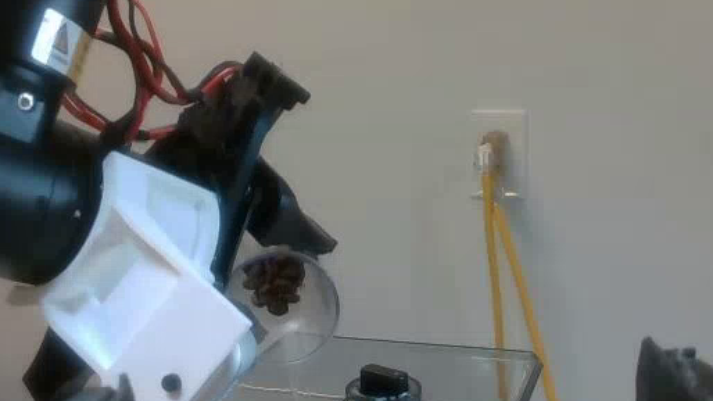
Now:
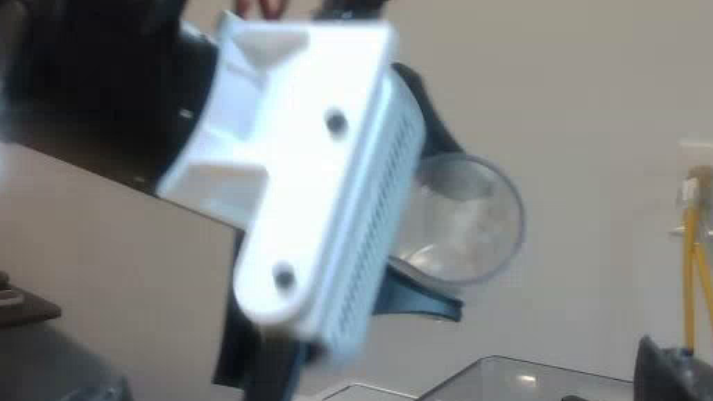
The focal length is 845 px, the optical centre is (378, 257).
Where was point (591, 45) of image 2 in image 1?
[382, 18]
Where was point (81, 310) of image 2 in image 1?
out of view
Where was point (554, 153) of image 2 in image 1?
[357, 126]
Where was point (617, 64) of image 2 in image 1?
[408, 36]
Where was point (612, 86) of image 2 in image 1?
[405, 58]
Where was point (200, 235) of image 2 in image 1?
out of view
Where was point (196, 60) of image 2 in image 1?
moved
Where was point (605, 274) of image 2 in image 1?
[415, 240]
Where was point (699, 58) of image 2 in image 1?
[482, 28]
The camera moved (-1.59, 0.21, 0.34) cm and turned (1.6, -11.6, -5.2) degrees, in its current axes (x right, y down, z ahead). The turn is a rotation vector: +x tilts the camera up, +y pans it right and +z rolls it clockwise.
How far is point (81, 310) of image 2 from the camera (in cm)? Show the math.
Match in image 1: out of view, so can't triangulate
Depth by eye ~ 163.6 cm
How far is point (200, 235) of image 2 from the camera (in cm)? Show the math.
Match in image 1: out of view, so can't triangulate
Depth by eye ~ 144.2 cm
